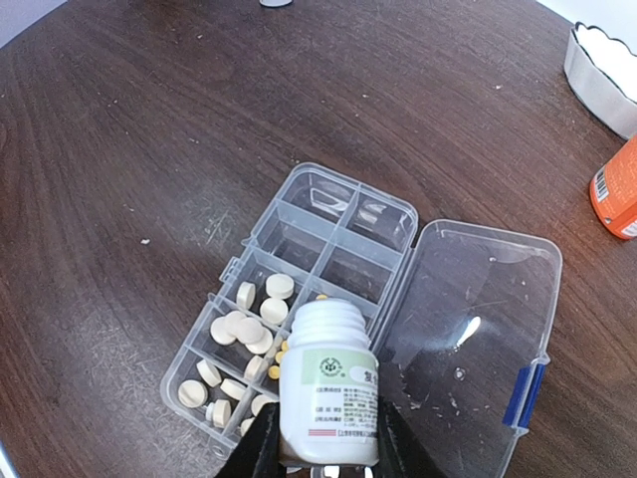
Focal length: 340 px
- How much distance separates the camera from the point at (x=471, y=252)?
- 16.0 centimeters.
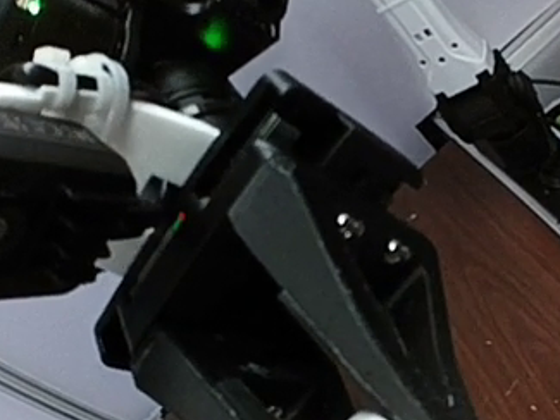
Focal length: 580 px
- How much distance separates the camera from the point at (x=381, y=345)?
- 11.5 centimeters.
